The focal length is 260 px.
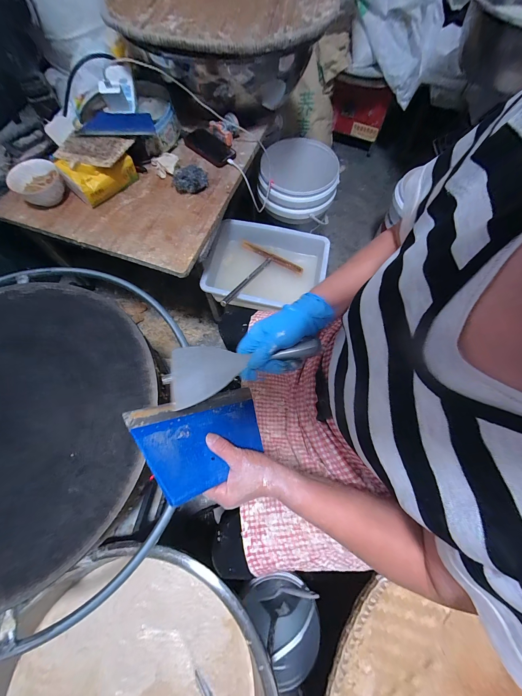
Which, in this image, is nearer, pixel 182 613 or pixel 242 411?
pixel 242 411

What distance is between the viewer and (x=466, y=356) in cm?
19.1

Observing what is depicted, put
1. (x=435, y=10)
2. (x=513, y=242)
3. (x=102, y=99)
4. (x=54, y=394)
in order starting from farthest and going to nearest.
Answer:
1. (x=435, y=10)
2. (x=102, y=99)
3. (x=54, y=394)
4. (x=513, y=242)

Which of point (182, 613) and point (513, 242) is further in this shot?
point (182, 613)

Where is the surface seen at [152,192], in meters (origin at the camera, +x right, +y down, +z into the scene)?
(-0.300, -0.432, 0.712)

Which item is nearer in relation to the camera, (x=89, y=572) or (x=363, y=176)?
(x=89, y=572)

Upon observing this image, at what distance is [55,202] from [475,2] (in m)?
1.403

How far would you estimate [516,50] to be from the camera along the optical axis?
2.647ft

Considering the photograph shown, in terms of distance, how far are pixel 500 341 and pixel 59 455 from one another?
2.037ft

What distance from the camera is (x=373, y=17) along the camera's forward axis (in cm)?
107.7

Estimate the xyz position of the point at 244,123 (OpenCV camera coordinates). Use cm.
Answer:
(-5.3, -71.9, 82.2)

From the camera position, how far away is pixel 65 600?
574 millimetres

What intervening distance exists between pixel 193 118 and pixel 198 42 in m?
0.281

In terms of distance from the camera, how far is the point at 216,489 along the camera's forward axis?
1.068 ft

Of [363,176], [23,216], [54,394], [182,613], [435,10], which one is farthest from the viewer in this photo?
[363,176]

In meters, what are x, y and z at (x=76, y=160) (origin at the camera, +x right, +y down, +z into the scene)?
(-0.449, -0.457, 0.625)

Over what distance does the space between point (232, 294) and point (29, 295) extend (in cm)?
45.7

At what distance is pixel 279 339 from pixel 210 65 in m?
0.850

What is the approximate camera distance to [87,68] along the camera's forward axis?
84.9cm

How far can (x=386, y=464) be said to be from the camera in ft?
0.834

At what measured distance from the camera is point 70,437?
18.17 inches

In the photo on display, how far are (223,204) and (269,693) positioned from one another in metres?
1.037

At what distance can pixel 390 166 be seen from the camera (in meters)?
1.381
